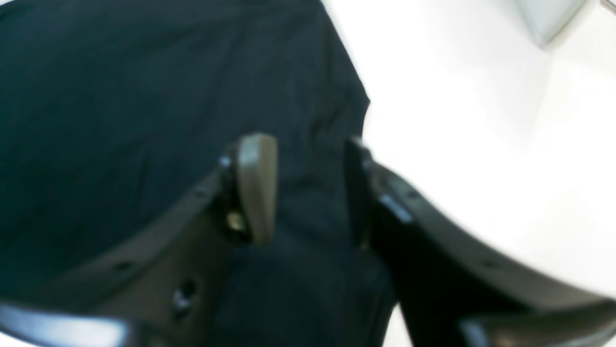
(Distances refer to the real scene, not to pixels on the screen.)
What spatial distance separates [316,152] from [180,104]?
0.13 meters

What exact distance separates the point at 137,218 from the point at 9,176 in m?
0.10

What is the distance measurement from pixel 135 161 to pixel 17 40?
0.600 feet

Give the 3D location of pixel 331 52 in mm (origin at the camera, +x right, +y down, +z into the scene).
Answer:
(24, -124, 270)

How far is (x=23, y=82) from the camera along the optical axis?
0.695 ft

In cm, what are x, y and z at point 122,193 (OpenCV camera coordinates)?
(-13.0, 1.4, 18.3)

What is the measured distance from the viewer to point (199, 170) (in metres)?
0.21

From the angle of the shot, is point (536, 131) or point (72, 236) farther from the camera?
point (536, 131)

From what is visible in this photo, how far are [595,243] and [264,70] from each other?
32.7cm

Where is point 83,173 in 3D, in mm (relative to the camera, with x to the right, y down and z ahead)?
(-158, 0, 183)

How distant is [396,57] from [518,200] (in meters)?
0.18

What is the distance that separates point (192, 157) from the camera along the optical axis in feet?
0.70

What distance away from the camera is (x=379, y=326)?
181 millimetres

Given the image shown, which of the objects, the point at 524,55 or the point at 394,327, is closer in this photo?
the point at 394,327

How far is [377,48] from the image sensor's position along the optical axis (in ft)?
0.92

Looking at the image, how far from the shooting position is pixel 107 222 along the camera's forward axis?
6.89 inches

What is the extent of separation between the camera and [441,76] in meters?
0.27

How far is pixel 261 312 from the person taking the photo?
0.18m

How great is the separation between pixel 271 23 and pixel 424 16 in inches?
7.15

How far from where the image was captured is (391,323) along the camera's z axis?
0.602 ft

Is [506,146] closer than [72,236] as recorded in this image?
No
